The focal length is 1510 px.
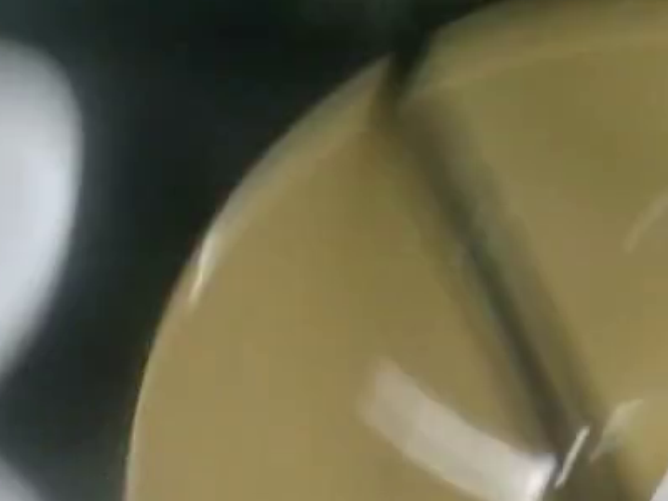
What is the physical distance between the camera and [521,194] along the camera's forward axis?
1.210 feet

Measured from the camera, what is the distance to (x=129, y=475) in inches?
13.01

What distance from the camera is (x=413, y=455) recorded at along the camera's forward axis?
1.224ft

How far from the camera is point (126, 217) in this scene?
18.46 inches

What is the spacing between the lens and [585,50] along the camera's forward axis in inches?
13.97

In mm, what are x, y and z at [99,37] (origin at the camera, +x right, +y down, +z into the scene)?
(-77, -70, 508)

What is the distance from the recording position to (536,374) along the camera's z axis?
14.53 inches

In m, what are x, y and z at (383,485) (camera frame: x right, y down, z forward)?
(0.012, 0.057, 0.366)

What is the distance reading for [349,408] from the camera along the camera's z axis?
36.7 cm

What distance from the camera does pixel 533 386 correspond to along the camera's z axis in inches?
14.51

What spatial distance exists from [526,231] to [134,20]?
18.8 centimetres

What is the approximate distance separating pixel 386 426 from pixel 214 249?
62 millimetres

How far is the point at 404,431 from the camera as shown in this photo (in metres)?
0.373

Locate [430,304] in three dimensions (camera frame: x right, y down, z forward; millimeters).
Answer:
(24, 14, 376)
